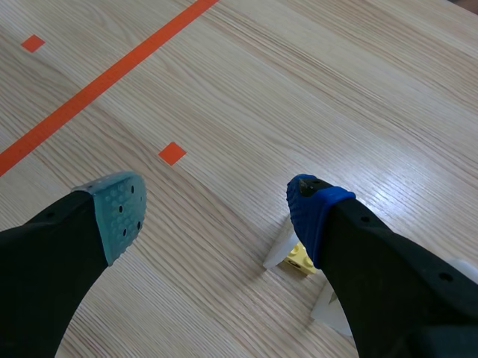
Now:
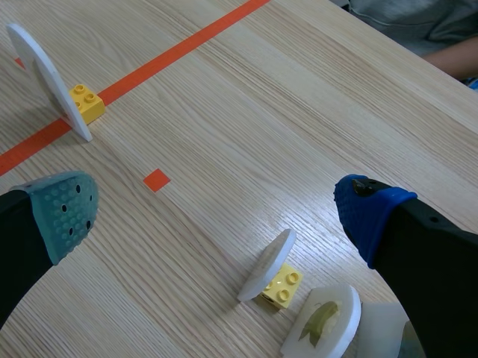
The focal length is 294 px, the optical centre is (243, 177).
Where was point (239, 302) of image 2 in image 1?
[265, 269]
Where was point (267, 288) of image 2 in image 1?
[293, 253]
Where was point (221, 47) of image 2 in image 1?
[228, 11]
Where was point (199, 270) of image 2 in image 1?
[222, 240]
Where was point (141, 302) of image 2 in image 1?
[167, 274]
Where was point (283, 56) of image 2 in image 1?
[294, 14]
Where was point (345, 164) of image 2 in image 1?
[368, 123]
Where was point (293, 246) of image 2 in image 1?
hidden
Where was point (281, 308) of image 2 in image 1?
[308, 273]
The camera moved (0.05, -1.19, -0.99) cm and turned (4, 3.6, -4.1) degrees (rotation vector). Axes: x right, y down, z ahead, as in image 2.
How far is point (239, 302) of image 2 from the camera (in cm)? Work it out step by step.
Match in image 1: (265, 269)
Lens distortion: small
Corrected for the turn = (265, 269) rotated by (-4, -3.6, 4.1) degrees = (239, 293)
Disparity in y = 293 - 302 = -9 px, too small to triangulate
Depth by eye ≈ 25.2 cm
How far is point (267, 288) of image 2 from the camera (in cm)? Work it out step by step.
Match in image 1: (293, 253)
Lens distortion: small
Corrected for the turn = (293, 253) rotated by (-4, -3.6, 4.1) degrees = (269, 277)
Disparity in y = 277 - 288 = -11 px
Pixels from centre = 277 - 177 = 100 px
Depth = (focal length × move down - pixels from centre × move ahead) / disparity = (294 × (-1.19) - 100 × (-0.99)) / (-11) = (-349.86 - (-99)) / (-11) = -250.86 / (-11) = 22.8 cm
